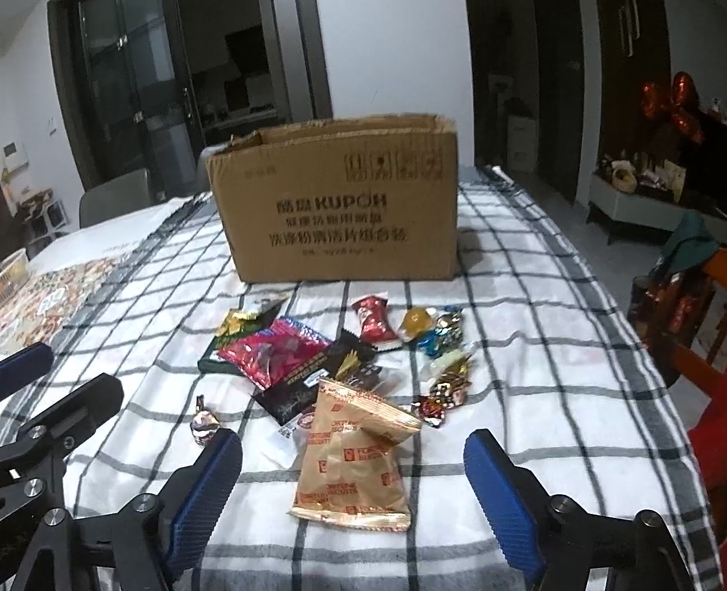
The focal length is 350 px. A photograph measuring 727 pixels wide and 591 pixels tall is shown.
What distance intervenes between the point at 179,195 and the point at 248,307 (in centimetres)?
177.8

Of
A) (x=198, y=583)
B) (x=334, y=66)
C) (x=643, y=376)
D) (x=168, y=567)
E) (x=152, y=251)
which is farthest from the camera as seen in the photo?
(x=334, y=66)

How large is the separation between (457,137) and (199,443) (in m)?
0.307

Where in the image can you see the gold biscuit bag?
(357, 455)

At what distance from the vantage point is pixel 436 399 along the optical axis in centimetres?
21.4

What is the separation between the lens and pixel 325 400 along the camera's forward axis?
19.5cm

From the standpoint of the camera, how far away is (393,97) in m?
1.280

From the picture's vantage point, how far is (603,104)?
1683 mm

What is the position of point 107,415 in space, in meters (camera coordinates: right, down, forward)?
(-0.105, 0.046, 0.107)

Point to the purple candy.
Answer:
(205,427)

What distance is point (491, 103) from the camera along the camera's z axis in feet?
10.109

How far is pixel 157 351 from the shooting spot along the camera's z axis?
0.986 ft

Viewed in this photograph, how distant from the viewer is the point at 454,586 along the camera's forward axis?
123mm

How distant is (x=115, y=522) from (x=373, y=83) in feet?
5.016

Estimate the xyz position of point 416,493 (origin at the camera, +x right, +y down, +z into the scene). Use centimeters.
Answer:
(3.1, 11.2, 17.3)

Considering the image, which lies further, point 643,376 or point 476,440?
point 643,376

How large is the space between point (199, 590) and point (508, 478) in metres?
0.179

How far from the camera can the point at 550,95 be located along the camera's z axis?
8.210 ft

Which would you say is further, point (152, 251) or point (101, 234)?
point (101, 234)

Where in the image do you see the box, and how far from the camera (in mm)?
(337, 197), 303 mm
